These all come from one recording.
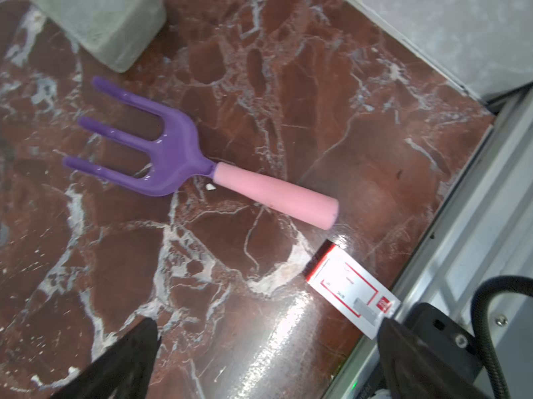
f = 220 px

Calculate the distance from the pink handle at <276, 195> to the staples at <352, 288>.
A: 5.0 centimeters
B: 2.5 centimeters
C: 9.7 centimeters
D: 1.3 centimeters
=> C
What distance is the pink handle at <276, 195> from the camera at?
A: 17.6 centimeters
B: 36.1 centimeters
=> A
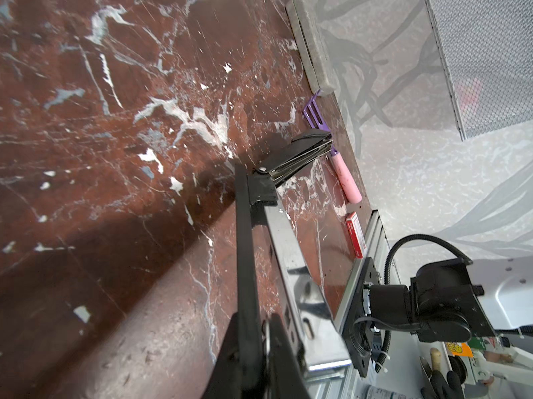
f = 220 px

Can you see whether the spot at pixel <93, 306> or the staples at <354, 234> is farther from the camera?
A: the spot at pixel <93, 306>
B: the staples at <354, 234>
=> B
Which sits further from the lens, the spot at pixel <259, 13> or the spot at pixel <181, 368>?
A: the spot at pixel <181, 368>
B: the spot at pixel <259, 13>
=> B
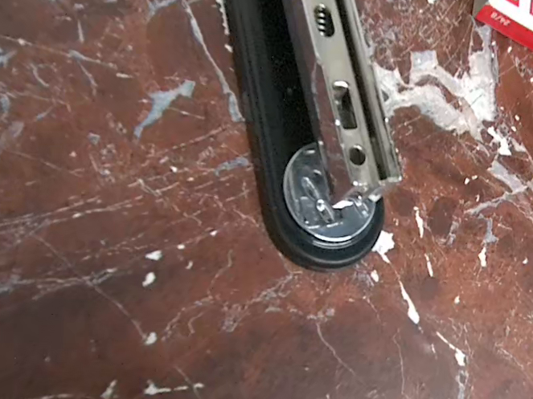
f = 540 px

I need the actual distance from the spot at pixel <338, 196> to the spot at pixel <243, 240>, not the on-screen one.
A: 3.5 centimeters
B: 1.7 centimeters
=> A
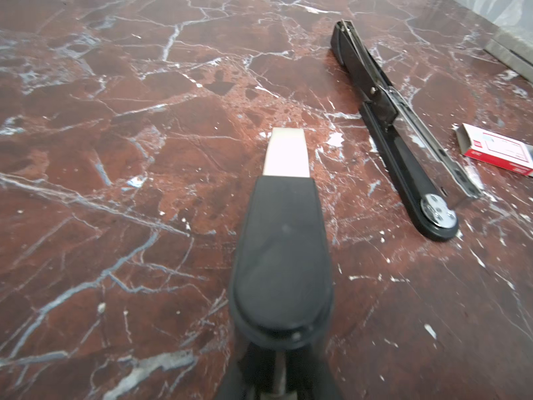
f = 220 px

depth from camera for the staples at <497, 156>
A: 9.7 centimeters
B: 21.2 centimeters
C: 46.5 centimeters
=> B
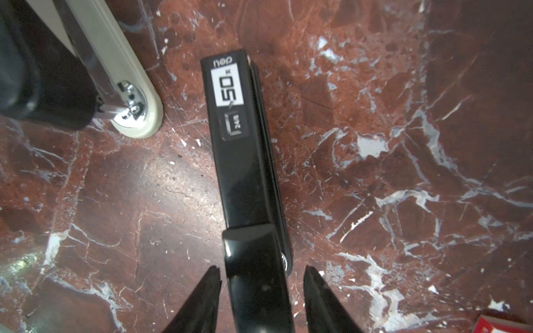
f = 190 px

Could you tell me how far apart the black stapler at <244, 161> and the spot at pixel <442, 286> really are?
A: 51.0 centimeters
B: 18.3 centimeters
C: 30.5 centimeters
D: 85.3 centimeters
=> B
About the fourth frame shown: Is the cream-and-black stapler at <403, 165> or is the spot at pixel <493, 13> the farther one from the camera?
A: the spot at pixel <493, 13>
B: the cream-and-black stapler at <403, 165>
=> A
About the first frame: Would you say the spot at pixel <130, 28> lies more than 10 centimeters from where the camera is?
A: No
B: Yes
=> B
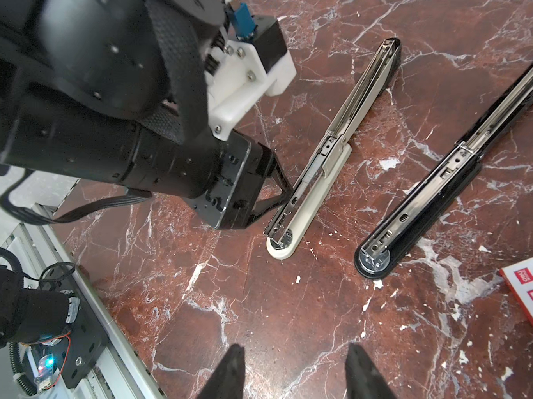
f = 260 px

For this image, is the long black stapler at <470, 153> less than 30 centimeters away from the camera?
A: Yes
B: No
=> A
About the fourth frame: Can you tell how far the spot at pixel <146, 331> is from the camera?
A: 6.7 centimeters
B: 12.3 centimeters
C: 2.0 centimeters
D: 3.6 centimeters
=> B
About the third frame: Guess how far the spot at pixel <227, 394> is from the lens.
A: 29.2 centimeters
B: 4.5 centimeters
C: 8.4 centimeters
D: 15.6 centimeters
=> D
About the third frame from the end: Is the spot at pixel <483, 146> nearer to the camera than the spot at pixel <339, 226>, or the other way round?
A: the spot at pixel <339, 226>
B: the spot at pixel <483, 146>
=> A
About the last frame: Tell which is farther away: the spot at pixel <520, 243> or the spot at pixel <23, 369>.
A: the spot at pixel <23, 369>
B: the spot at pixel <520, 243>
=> A
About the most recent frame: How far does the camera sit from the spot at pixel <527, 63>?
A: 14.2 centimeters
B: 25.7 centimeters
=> B
